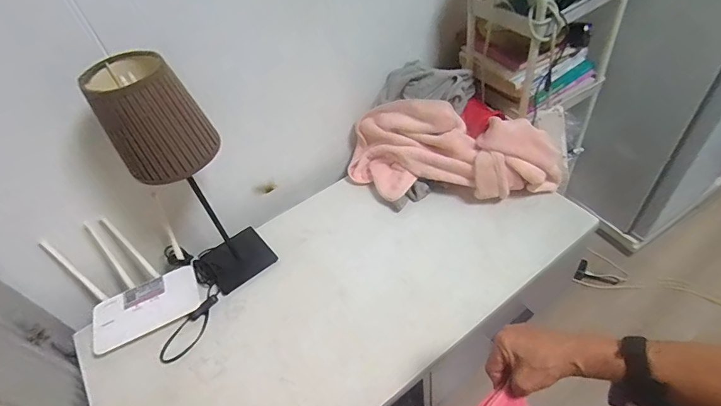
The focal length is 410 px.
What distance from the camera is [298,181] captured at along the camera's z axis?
1073mm

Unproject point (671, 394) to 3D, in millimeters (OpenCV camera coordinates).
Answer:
(316, 194, 390)

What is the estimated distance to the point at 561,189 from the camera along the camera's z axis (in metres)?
0.982

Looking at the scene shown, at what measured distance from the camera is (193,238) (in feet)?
3.204

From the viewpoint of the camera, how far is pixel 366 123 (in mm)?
1020

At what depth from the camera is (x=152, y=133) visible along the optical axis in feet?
2.007

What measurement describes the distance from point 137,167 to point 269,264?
35.3cm

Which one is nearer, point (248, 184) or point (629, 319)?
point (248, 184)

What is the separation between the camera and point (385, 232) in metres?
0.916

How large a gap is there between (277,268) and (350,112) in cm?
41.5

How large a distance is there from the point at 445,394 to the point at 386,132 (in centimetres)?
66.4

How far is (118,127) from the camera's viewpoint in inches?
23.73

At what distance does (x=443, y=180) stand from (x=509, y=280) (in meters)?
0.291

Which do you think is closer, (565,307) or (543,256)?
(543,256)

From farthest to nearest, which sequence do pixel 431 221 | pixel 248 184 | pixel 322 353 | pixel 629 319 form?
pixel 629 319
pixel 248 184
pixel 431 221
pixel 322 353

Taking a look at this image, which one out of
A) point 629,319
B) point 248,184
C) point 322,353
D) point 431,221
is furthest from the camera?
point 629,319

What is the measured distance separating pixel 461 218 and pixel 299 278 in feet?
1.268

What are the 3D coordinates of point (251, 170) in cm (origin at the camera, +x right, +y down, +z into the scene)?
(-26.8, -8.0, 103.7)

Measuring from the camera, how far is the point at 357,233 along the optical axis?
0.933 m

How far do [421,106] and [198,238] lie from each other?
603 millimetres

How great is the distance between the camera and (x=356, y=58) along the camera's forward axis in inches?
38.67

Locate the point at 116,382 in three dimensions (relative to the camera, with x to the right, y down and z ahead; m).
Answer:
(-0.433, 0.321, 0.747)

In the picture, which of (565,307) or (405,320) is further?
(565,307)
